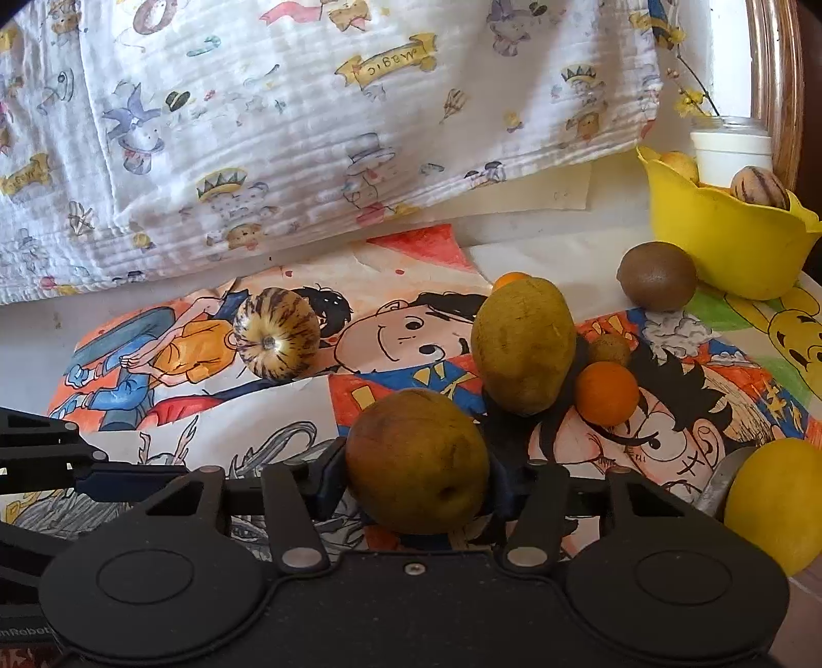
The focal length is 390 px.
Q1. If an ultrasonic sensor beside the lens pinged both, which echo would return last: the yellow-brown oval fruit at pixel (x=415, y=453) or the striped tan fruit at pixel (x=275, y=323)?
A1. The striped tan fruit

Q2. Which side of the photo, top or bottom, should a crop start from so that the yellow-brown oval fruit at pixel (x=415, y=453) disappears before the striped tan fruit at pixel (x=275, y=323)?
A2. Bottom

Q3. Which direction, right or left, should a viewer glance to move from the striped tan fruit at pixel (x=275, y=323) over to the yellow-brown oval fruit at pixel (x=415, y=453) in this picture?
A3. Right

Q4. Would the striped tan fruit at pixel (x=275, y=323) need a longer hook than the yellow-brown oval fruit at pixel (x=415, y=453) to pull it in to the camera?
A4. Yes

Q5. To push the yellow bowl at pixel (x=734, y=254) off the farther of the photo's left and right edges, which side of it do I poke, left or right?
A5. Right

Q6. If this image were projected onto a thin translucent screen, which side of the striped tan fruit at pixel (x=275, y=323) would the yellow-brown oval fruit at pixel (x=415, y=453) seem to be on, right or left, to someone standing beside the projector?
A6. Right

